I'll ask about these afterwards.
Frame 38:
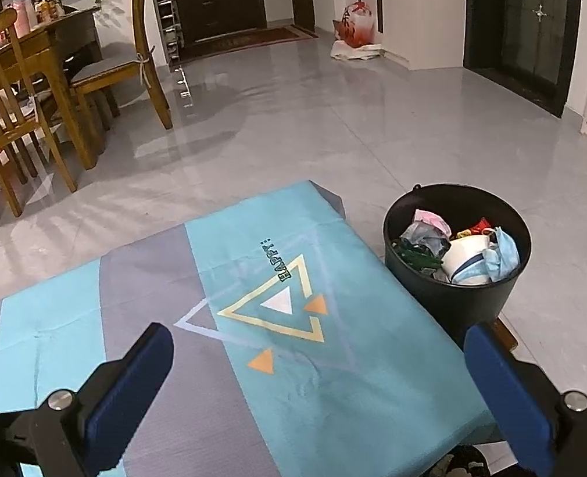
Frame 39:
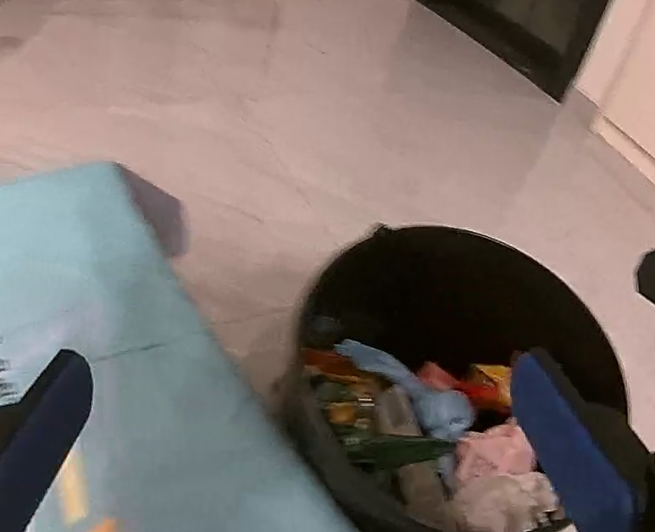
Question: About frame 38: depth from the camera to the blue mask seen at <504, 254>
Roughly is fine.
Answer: The scene depth at the blue mask seen at <504, 254> is 18 in.

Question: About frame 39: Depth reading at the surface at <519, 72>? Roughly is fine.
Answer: Relative to the camera, the surface at <519, 72> sits at a depth of 71 in.

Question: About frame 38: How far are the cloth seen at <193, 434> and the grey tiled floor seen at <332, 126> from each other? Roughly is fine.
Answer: The segment joining the cloth seen at <193, 434> and the grey tiled floor seen at <332, 126> has a length of 57 in.

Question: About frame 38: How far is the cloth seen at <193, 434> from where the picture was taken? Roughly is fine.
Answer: Relative to the camera, the cloth seen at <193, 434> sits at a depth of 14 in.

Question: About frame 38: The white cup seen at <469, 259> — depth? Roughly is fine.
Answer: Seen from the camera, the white cup seen at <469, 259> lies at a depth of 19 in.

